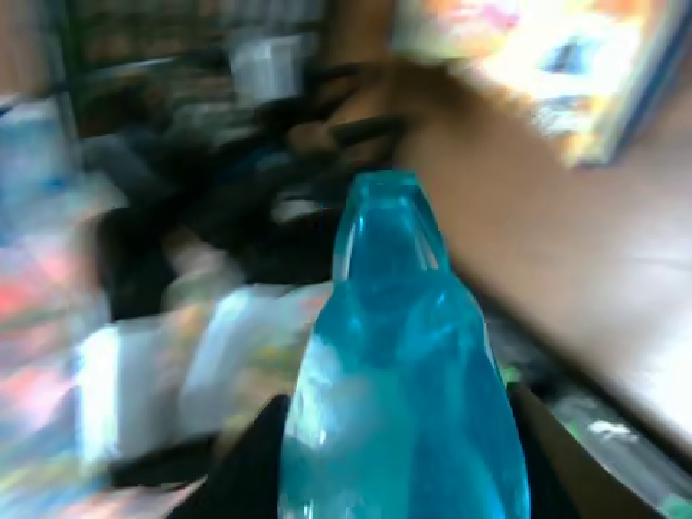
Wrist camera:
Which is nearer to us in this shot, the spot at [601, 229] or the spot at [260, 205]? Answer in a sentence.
The spot at [601, 229] sits closer.
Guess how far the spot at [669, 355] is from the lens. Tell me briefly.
Approximately 27.6 cm.
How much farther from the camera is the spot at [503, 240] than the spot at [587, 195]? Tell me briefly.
Roughly 6.7 cm farther from the camera.
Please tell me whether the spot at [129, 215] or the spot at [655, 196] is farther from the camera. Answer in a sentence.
The spot at [129, 215] is the farther one.
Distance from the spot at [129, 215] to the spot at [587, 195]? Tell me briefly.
Around 31.7 cm.
